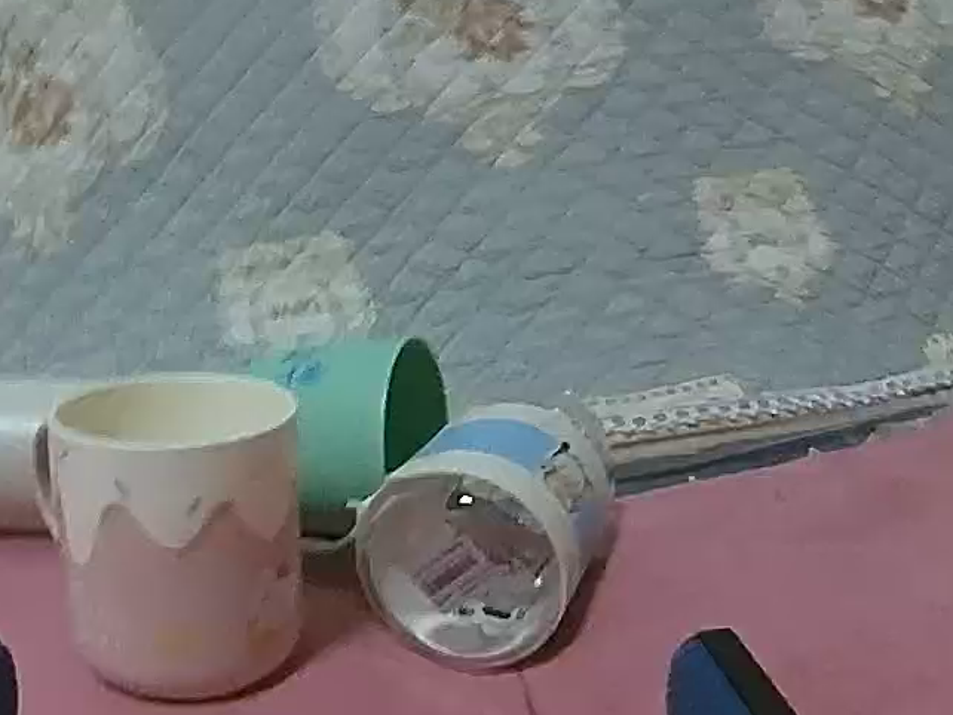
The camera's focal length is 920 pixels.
**Of the right or left border of the picture, which does the cream mug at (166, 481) sit away from?**
right

**To slide the green cup until it touches the cream mug, which way, left or right, must the green cup be pushed as seen in the image?**
left

**Suppose a cable pulls the green cup and the cream mug toward the lens at the same speed. Does the cream mug arrive first?**
yes

**Suppose the green cup were placed in the cream mug's spot. Would it appear larger in the camera image than it does now?**
yes

